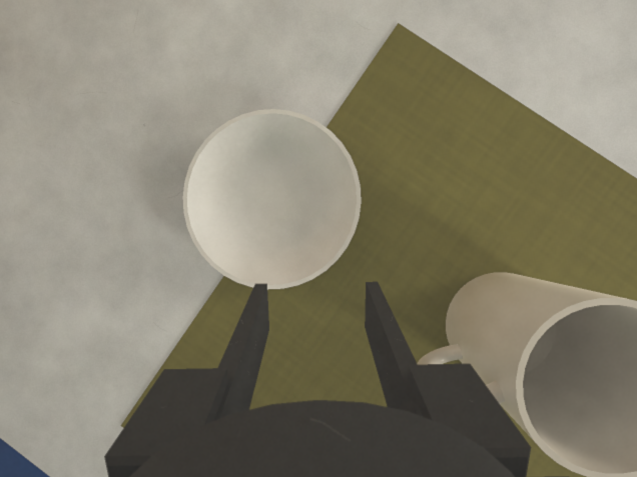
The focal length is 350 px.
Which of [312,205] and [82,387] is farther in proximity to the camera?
[82,387]

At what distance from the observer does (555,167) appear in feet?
0.835

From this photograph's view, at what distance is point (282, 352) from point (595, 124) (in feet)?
0.940

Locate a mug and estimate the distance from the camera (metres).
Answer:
(561, 368), 0.233 metres

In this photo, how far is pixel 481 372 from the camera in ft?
0.644

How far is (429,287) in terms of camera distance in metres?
0.262

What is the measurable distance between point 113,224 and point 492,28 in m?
0.328

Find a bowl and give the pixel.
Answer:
(271, 198)

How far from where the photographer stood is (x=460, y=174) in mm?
260

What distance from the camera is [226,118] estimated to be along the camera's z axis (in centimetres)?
27.4

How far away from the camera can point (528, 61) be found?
25.7 cm

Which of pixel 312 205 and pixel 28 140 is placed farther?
pixel 28 140

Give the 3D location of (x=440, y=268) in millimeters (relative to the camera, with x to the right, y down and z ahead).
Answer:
(91, 22, 261)

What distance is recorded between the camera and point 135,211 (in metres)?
0.280

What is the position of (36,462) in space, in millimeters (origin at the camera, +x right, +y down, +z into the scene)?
(-232, 184, 288)

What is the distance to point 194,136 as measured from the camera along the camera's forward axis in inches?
10.86

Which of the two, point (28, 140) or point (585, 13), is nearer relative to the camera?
point (585, 13)

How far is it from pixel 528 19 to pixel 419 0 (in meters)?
0.081

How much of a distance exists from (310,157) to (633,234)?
0.240 metres
